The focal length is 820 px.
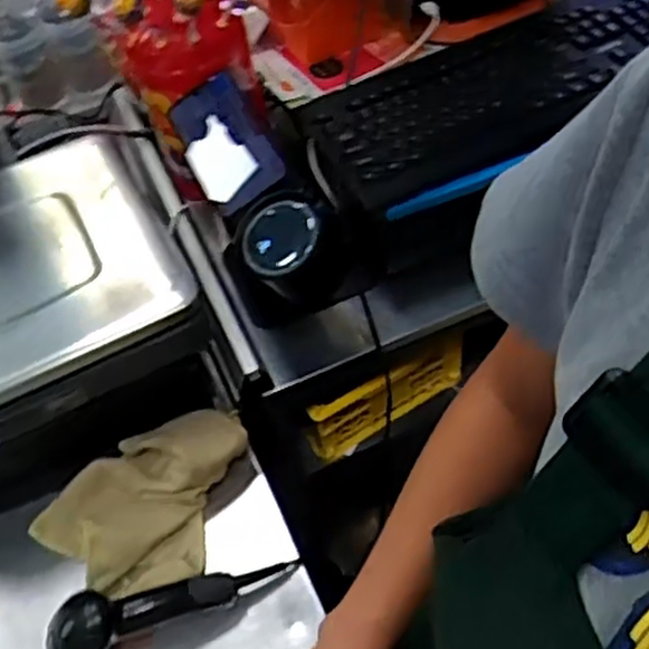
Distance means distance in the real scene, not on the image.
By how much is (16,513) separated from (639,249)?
691mm

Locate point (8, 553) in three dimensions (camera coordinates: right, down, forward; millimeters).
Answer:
(-297, 216, 777)

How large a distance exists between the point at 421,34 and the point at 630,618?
0.774 metres

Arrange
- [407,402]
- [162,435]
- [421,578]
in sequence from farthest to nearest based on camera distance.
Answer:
[407,402], [162,435], [421,578]

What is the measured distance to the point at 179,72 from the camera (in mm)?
842

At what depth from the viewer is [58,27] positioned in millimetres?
1084

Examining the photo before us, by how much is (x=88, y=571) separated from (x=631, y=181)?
58.9 centimetres

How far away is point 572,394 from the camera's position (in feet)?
1.002

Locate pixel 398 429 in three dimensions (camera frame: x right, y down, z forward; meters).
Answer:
(0.091, 0.129, 1.004)

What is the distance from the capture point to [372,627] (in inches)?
20.69

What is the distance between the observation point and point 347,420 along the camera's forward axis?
967mm

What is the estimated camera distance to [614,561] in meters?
0.267

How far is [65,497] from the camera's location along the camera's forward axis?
0.763 meters

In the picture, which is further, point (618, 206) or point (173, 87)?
point (173, 87)

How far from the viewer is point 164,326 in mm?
697

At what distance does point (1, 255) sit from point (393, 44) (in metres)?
0.506

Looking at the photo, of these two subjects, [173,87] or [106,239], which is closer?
[106,239]

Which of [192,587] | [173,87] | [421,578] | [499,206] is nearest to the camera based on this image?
[499,206]

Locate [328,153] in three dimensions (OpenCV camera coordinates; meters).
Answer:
(0.005, -0.169, 0.806)

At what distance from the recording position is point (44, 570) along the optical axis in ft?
2.492

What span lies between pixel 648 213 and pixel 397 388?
720mm

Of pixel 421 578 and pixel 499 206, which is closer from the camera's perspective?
pixel 499 206

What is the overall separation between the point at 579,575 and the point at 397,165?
57.7 cm
